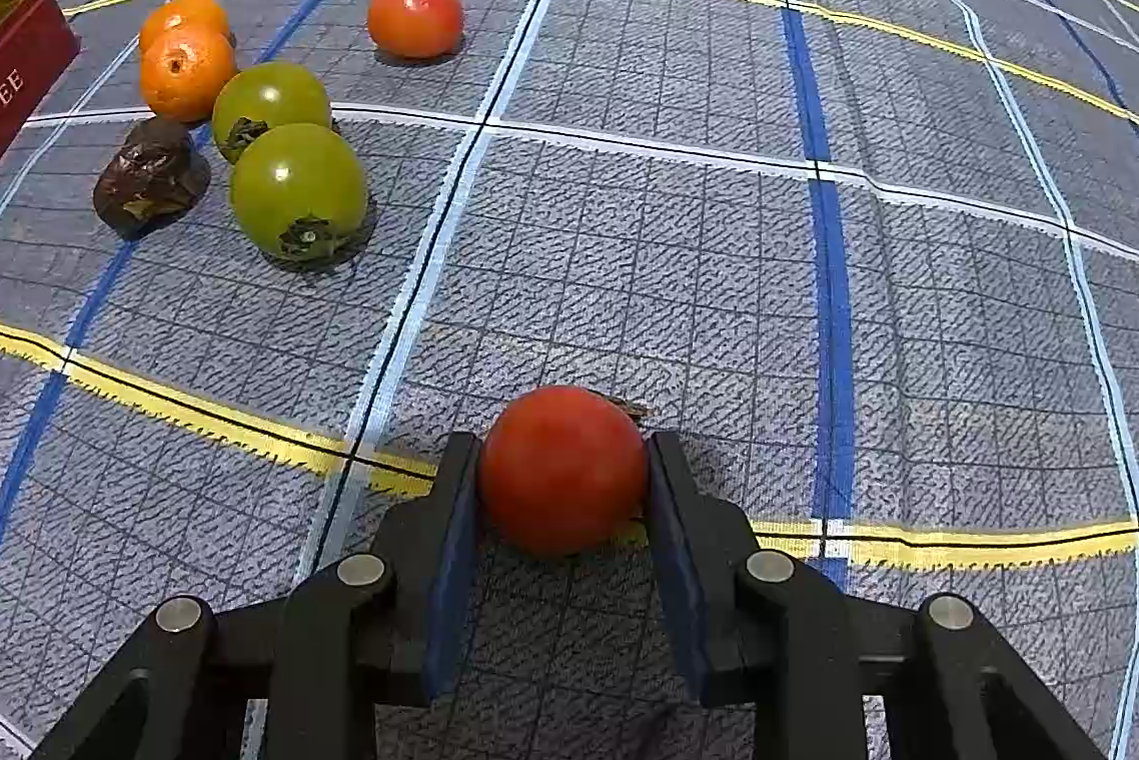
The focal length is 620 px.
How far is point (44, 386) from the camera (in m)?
0.14
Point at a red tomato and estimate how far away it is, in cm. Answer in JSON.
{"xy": [561, 476], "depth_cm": 10.2}
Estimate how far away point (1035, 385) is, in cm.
13.3
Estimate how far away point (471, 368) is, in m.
0.14
